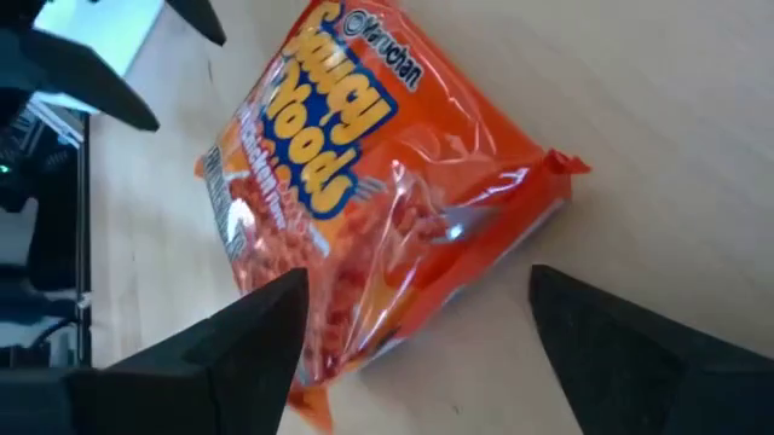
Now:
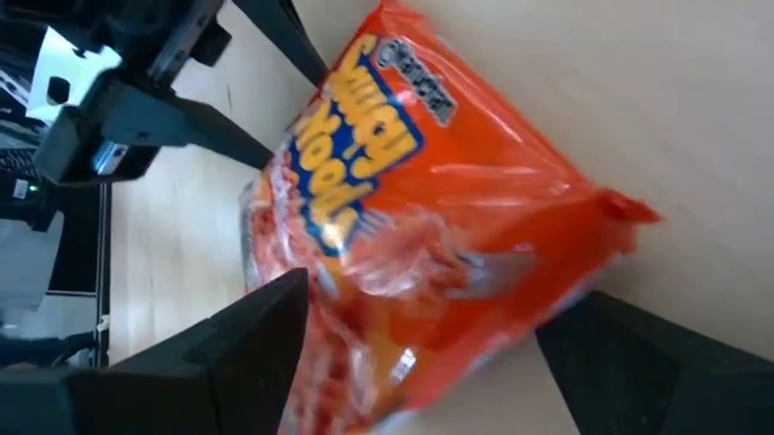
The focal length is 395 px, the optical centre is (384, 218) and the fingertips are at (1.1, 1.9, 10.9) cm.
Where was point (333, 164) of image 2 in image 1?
[310, 132]
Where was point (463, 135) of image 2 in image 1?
[430, 100]
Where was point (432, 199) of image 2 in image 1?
[411, 162]
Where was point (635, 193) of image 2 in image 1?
[571, 150]
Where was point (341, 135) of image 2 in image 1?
[315, 104]
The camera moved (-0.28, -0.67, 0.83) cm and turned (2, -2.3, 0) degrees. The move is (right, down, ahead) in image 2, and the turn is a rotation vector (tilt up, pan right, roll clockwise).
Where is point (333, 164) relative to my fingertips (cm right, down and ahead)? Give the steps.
Match in image 1: (310, 132)
Lens distortion: small
Corrected for the turn = (310, 132) rotated by (-2, 2.3, 0) degrees = (327, 147)
Disparity in y = 147 - 164 = -17 px
Pixels from centre = 147 - 218 = -71 px
Depth = (focal length * move down - pixels from centre * move ahead) / disparity = (395 * (-0.67) - (-71) * 0.83) / (-17) = (-264.65 - (-58.93)) / (-17) = -205.72 / (-17) = 12.1 cm
Right of the camera = (x - centre x) * depth / focal length = (333 - 384) * 12.1 / 395 = -1.6 cm
Down from the camera = (y - centre y) * depth / focal length = (164 - 218) * 12.1 / 395 = -1.7 cm
From the fingertips = (right, down, depth) - fingertips = (-1.6, -1.7, 12.1) - (1.1, 1.9, 10.9) = (-2.7, -3.6, 1.2) cm
If I closed now, would that point be between the fingertips? no
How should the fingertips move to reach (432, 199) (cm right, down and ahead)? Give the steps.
Match in image 1: (411, 162)
Lens distortion: small
Corrected for the turn = (411, 162) rotated by (-2, 2.3, 0) degrees = (427, 176)
Disparity in y = 176 - 199 = -23 px
Pixels from centre = 176 - 218 = -42 px
Depth = (focal length * move down - pixels from centre * move ahead) / disparity = (395 * (-0.67) - (-42) * 0.83) / (-23) = (-264.65 - (-34.86)) / (-23) = -229.79 / (-23) = 10.0 cm
Right of the camera = (x - centre x) * depth / focal length = (432 - 384) * 10.0 / 395 = 1.2 cm
Down from the camera = (y - centre y) * depth / focal length = (199 - 218) * 10.0 / 395 = -0.5 cm
From the fingertips = (right, down, depth) - fingertips = (1.2, -0.5, 10.0) - (1.1, 1.9, 10.9) = (0.1, -2.4, -0.9) cm
If I closed now, would that point be between the fingertips? no
